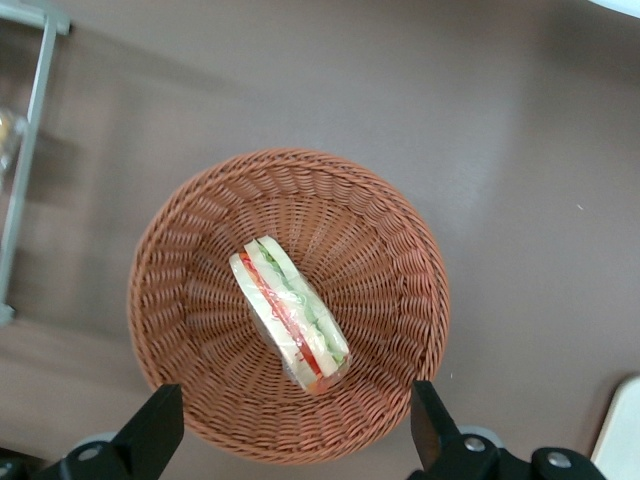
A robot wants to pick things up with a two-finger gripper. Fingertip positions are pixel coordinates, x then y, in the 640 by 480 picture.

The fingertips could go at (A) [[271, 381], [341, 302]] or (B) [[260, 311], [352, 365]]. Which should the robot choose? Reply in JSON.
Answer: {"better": "A", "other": "slips"}

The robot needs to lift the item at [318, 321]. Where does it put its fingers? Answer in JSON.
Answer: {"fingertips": [[267, 344], [336, 305]]}

